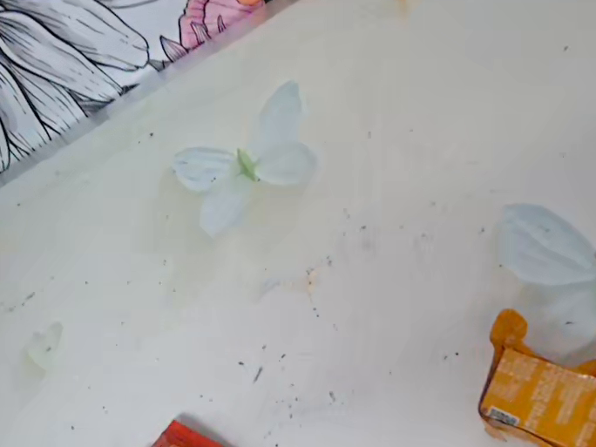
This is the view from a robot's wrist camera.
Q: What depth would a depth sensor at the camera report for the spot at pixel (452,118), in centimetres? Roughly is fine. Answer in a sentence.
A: The distance between the lens and the spot at pixel (452,118) is 36 cm.
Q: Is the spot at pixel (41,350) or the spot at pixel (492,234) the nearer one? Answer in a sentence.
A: Looking at the spot at pixel (41,350) and the spot at pixel (492,234), what sits nearer the lens is the spot at pixel (492,234).
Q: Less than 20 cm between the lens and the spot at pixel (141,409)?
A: No
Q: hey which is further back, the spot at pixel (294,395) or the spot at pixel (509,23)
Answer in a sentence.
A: Given the spot at pixel (294,395) and the spot at pixel (509,23), the farther one from the lens is the spot at pixel (509,23).
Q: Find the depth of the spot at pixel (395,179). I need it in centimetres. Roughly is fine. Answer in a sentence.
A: From the viewpoint of this photo, the spot at pixel (395,179) is 36 cm away.
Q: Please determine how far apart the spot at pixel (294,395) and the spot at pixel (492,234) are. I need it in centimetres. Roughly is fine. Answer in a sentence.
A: In the real scene, the spot at pixel (294,395) and the spot at pixel (492,234) are separated by 13 cm, point to point.
